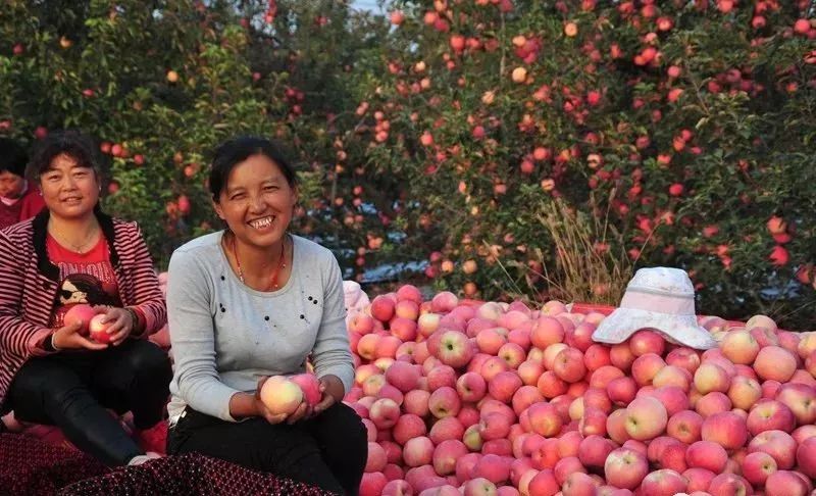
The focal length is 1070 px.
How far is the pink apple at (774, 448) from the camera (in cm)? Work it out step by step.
Opposite edges: (751, 439), (794, 463)
Actual size ~ 13.8 cm
Apparent size = sqrt((794 - 751)**2 + (463 - 439)**2) = 49 px
Depth = focal length * actual size / apparent size = 1070 * 13.8 / 49 = 301.3 cm
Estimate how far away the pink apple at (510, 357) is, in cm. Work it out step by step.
Opposite edges: (503, 344), (521, 364)
Actual size ~ 9.4 cm
Apparent size = sqrt((521 - 503)**2 + (364 - 344)**2) = 27 px
Depth = focal length * actual size / apparent size = 1070 * 9.4 / 27 = 372.5 cm
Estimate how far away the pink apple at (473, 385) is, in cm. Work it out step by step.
Opposite edges: (455, 387), (487, 387)
Actual size ~ 11.0 cm
Apparent size = 487 - 455 = 32 px
Depth = focal length * actual size / apparent size = 1070 * 11.0 / 32 = 367.8 cm
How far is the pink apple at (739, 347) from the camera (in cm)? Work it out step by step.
Opposite edges: (719, 347), (759, 347)
Actual size ~ 12.8 cm
Apparent size = 759 - 719 = 40 px
Depth = focal length * actual size / apparent size = 1070 * 12.8 / 40 = 342.4 cm
